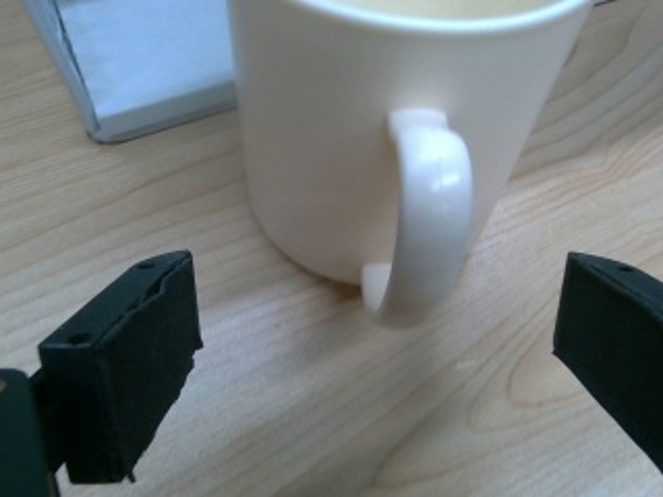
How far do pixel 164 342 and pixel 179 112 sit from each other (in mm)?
125

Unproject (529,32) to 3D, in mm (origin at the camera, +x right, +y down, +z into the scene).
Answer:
(34, -37, 76)

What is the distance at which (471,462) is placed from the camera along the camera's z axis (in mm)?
122

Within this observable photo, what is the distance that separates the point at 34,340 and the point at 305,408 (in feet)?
0.276

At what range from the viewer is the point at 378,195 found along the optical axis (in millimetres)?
106

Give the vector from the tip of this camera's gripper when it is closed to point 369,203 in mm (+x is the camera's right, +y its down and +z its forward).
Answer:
(0, -18, -4)

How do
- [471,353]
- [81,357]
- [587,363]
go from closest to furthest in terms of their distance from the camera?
[81,357]
[587,363]
[471,353]

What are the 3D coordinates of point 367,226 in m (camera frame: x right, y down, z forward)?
(0.009, -0.006, 0.117)

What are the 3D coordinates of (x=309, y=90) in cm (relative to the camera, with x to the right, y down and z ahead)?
(-0.4, -3.1, 8.9)

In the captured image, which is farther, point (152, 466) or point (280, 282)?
point (280, 282)

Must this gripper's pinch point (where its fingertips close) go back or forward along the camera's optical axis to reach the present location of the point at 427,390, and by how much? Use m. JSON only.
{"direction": "forward", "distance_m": 0.019}

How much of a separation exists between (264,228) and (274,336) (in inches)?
1.39

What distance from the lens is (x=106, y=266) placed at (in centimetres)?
14.9

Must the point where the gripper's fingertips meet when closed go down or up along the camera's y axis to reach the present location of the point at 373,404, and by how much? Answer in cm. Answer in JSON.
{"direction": "down", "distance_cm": 3.8}

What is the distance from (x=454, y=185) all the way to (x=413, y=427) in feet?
0.262

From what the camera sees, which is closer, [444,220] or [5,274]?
[444,220]

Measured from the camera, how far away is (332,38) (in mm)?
77

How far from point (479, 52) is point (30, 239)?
0.153 meters

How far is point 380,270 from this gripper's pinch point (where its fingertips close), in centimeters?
1.4

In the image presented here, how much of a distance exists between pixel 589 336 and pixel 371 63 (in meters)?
0.064

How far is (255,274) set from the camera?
15.0 centimetres

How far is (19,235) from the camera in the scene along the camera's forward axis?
153mm

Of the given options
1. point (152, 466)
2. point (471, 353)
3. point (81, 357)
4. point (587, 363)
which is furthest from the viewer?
point (471, 353)

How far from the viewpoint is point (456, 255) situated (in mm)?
81

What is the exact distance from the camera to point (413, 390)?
13.2 centimetres

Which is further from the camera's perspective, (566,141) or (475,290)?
(566,141)

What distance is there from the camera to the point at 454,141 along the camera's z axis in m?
0.078
